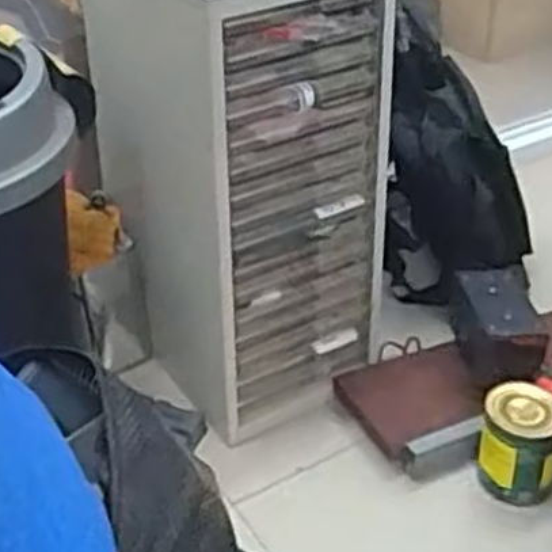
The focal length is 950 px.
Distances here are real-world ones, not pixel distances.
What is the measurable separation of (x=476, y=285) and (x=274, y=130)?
494 mm

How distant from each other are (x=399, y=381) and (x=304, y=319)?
0.18 m

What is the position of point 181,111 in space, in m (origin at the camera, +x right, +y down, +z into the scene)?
(-0.138, -0.239, 1.366)

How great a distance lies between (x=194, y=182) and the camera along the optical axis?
1420mm

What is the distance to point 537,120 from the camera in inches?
90.08

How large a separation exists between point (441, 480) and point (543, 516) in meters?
0.14

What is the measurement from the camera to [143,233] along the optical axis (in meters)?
1.52

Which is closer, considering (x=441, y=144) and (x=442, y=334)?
(x=441, y=144)

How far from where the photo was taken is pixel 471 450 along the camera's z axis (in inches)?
55.75

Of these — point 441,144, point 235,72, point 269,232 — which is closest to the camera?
point 235,72

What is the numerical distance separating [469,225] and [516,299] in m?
0.19

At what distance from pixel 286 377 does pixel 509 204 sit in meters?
0.55

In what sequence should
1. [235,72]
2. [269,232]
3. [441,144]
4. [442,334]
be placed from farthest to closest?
[442,334] > [441,144] > [269,232] > [235,72]

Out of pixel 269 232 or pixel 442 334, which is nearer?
pixel 269 232

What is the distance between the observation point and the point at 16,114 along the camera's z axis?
45.47 inches

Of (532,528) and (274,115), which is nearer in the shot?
(274,115)

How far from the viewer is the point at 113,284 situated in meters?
1.48

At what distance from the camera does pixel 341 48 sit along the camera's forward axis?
1.20 m

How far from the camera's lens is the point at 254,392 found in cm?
144.8

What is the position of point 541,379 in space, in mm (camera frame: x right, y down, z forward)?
(378, 143, 1404)

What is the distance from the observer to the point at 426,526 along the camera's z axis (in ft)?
4.54

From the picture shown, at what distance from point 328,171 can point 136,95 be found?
0.33 metres

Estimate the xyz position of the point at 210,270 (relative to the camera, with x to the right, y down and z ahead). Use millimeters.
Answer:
(-102, -10, 1492)
